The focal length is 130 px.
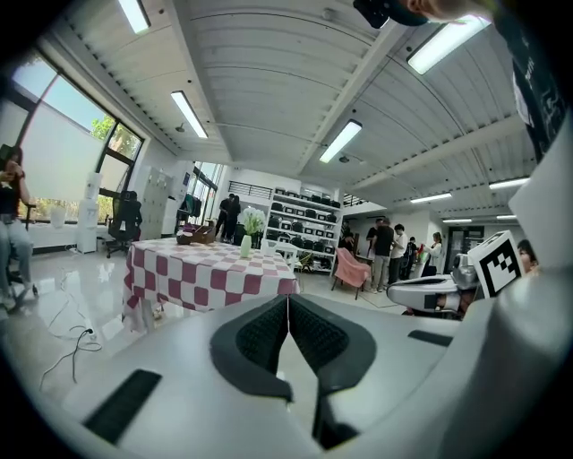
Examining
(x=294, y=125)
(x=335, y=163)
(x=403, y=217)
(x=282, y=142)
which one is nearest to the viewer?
(x=294, y=125)

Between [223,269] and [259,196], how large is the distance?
5292 millimetres

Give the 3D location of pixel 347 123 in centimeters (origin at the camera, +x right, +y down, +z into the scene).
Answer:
(82.4, -141.6, 144.6)

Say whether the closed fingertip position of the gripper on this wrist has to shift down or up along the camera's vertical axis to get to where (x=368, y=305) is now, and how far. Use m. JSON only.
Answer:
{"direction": "down", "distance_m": 1.246}

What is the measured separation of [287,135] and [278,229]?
210.2cm

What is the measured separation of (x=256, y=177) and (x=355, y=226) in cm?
485.2

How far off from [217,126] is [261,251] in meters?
2.66

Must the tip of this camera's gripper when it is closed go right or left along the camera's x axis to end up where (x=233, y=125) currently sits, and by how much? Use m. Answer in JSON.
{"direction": "left", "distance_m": 1.000}

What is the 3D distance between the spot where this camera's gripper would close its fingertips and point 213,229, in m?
1.01

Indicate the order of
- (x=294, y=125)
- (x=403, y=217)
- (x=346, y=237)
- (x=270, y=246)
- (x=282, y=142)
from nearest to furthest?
1. (x=270, y=246)
2. (x=294, y=125)
3. (x=282, y=142)
4. (x=346, y=237)
5. (x=403, y=217)

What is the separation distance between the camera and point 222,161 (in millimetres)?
3516

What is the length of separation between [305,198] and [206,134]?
271.8cm

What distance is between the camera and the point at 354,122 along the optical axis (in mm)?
1385

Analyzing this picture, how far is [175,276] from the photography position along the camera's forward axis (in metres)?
0.45

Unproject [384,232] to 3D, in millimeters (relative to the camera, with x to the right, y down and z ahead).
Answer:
(2165, 83, 2597)

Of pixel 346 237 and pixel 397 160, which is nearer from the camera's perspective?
pixel 397 160

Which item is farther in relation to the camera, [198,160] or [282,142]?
[198,160]

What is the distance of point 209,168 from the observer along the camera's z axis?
4.92m

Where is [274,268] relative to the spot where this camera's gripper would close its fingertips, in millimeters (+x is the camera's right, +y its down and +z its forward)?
(-66, 140, 532)

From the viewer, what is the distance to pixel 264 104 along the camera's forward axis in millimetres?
1697

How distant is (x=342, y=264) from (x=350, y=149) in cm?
234.7

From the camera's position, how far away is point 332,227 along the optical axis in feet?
12.59

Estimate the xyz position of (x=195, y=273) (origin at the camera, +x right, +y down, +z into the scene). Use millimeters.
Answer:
(-364, 181, 470)

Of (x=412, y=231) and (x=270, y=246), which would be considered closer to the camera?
(x=270, y=246)

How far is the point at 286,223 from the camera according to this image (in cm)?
337.4

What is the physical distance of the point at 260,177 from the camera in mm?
5393

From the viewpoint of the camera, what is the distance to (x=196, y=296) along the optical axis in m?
0.47
